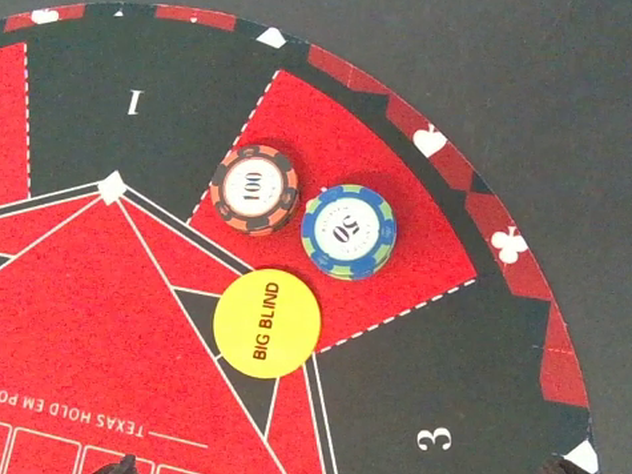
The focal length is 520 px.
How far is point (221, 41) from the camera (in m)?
0.258
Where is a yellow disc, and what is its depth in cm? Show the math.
Position in the image: (266, 325)
Edge pixels: (266, 269), (266, 377)
Span in pixels = 377 - 269 = 108 px
True span: about 4.8 cm
Distance = focal length * true span / span in pixels = 520 * 4.8 / 108 = 23.1 cm
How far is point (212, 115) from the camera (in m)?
0.253
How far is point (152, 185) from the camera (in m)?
0.252
